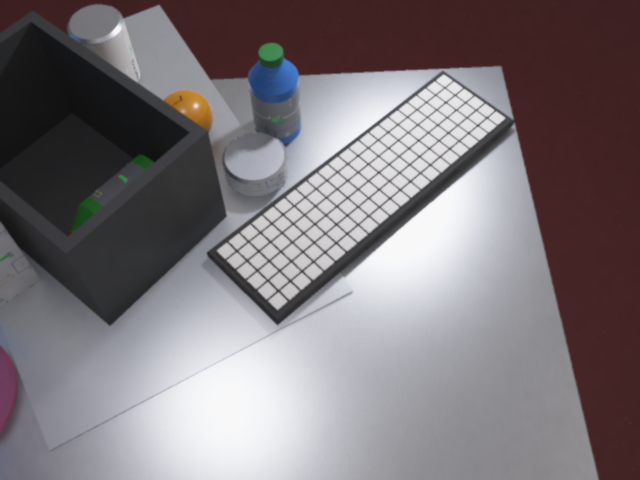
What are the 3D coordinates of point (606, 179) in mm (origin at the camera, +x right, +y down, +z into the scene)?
(666, -141, 1745)

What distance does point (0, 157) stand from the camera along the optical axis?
3.260ft

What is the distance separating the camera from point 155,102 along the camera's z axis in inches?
33.08

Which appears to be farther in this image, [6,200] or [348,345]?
[348,345]

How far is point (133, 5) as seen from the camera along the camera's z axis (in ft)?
6.81

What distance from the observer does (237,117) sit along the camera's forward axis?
41.41 inches

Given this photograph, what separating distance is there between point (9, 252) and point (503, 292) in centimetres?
57.6

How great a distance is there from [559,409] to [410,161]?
359mm

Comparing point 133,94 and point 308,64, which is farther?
point 308,64

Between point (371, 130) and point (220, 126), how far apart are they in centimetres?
20.9

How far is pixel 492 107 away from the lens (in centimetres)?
103.2

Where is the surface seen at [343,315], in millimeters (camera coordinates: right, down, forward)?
(28, 90, 890)

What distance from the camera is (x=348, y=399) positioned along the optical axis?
83.7 cm

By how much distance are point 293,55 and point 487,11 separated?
1.797 feet

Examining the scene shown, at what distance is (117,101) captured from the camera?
901mm

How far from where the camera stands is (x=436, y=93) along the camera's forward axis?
3.425ft

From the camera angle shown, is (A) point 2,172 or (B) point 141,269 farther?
(A) point 2,172
